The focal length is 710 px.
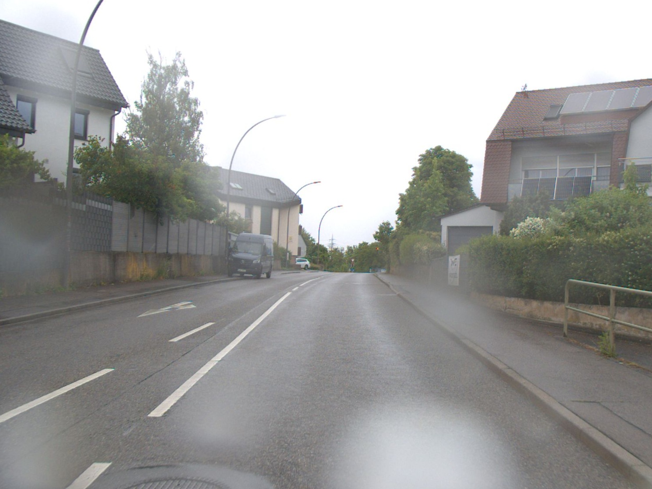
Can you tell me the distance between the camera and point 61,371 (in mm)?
9207

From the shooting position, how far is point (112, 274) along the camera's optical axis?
25.6 metres

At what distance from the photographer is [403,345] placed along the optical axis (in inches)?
469

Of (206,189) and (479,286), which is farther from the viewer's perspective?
(206,189)

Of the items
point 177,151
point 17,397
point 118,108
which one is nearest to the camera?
point 17,397

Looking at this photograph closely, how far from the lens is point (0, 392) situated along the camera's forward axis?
788 cm

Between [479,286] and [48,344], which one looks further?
[479,286]

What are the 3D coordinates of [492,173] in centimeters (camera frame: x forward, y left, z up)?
(3633, -866, 351)

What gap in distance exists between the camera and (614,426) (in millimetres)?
5818

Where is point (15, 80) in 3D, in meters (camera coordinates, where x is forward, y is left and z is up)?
(30.72, 13.12, 6.61)

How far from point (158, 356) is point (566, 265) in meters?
8.51

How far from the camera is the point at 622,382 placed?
26.2 feet

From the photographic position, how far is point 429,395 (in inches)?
302

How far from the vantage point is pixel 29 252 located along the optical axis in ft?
63.7

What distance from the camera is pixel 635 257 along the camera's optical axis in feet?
42.4

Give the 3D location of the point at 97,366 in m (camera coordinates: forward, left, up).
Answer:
(9.50, 3.00, -1.53)

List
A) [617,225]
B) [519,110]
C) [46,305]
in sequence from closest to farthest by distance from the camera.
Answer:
[617,225] → [46,305] → [519,110]

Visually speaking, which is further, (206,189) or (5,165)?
(206,189)

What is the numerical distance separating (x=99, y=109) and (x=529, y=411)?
3117 centimetres

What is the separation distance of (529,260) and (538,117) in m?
23.4

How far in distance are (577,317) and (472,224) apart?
79.5 ft

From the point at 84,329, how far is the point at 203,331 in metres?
2.49

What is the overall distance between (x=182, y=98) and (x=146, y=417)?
48.4 metres
